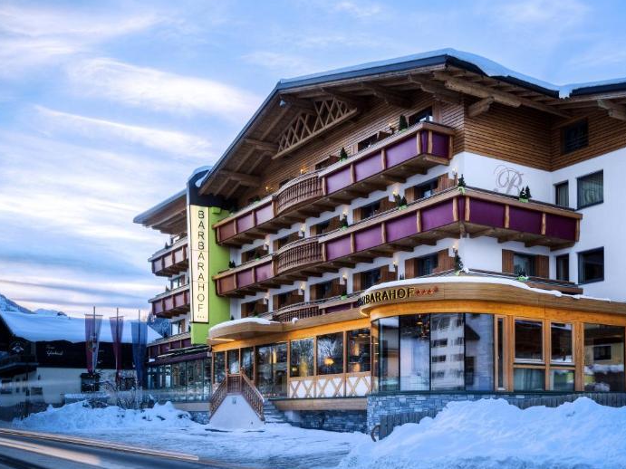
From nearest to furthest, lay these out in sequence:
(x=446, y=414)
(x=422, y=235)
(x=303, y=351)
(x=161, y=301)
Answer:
1. (x=446, y=414)
2. (x=422, y=235)
3. (x=303, y=351)
4. (x=161, y=301)

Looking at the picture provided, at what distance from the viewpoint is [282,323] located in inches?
1639

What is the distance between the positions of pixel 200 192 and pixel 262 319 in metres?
13.4

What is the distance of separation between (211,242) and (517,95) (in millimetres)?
24821

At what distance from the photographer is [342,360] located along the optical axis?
36.7 meters

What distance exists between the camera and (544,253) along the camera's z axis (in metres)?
35.7

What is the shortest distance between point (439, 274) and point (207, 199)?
23461 millimetres

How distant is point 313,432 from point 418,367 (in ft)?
25.7

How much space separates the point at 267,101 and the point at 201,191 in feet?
37.2

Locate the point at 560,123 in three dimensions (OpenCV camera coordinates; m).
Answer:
(10.25, -4.61, 36.09)

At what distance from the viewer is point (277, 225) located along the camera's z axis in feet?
158

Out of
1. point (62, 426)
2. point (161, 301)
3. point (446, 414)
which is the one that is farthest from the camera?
point (161, 301)

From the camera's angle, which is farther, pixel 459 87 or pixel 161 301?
pixel 161 301

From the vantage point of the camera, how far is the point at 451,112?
114ft

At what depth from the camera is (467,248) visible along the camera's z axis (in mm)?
33570

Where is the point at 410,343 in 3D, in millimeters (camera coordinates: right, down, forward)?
(3234, 3609, 29153)

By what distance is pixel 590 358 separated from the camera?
3063 cm

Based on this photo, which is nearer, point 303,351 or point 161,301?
point 303,351

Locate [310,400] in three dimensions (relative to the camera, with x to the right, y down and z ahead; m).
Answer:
(-0.11, 7.14, 38.22)

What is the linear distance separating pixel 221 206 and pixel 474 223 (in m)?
25.5

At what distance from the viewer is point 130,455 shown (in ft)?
86.7

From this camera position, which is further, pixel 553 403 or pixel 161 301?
pixel 161 301

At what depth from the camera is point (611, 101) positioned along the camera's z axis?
32.6 metres
